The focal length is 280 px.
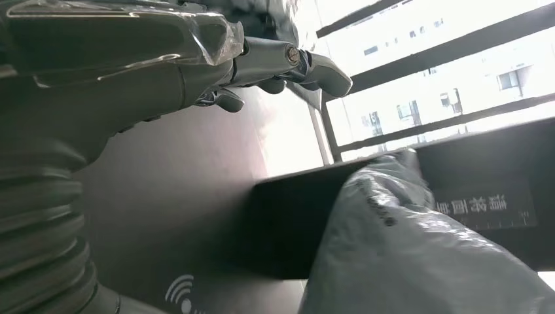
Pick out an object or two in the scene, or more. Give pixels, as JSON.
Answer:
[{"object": "package", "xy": [419, 261]}]

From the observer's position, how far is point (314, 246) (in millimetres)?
384
